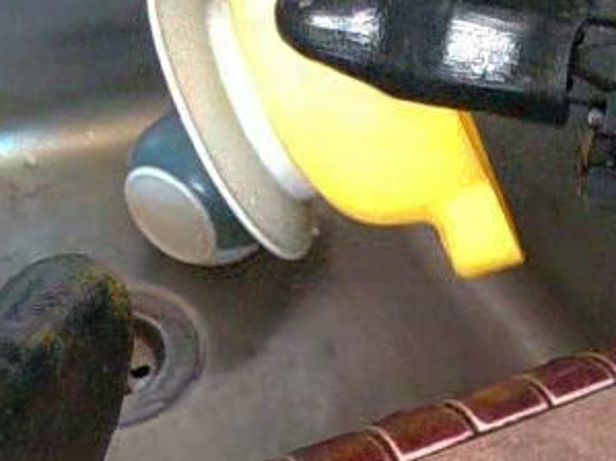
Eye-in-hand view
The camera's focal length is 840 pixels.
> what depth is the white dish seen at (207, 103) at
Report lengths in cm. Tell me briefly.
It's roughly 22.2 cm from the lens.
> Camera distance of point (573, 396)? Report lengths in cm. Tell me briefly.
Roughly 19.1 cm.
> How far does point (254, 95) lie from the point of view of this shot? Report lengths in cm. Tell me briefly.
22.4 cm or so.
